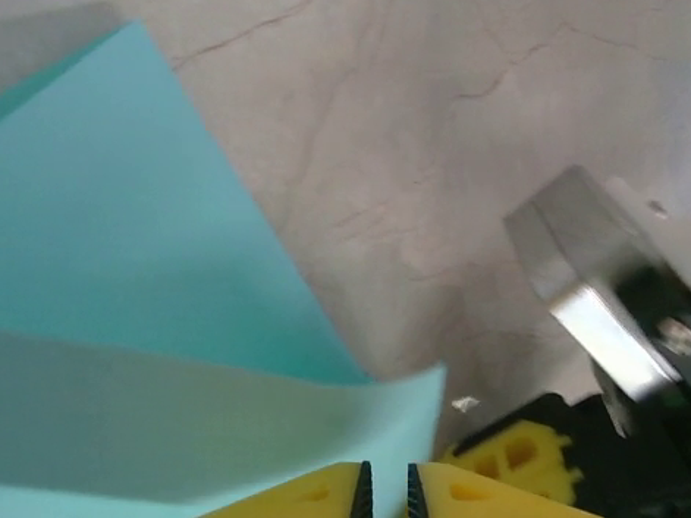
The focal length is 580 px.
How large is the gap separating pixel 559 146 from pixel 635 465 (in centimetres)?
11.8

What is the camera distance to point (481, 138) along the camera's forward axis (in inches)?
6.92

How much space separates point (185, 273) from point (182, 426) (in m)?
0.03

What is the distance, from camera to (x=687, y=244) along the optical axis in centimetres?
9.9

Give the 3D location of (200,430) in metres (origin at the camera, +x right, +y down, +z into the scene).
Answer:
(-0.030, 0.036, 0.121)

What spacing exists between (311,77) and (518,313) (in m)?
0.12

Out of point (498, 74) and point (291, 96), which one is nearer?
point (291, 96)

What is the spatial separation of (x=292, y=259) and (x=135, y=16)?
0.190 ft

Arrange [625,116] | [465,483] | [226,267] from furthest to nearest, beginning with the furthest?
[625,116], [226,267], [465,483]

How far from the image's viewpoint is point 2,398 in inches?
3.88

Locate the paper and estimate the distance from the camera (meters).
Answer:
(101, 213), 0.106 meters

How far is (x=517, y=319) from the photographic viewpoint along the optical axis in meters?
0.20

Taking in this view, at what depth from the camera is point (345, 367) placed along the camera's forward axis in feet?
0.49

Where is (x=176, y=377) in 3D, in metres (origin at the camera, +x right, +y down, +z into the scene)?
(-0.034, 0.024, 0.118)

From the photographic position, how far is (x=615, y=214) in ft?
0.36

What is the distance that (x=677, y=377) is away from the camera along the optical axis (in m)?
0.11

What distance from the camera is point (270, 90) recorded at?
0.12 metres

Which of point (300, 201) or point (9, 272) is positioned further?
point (300, 201)
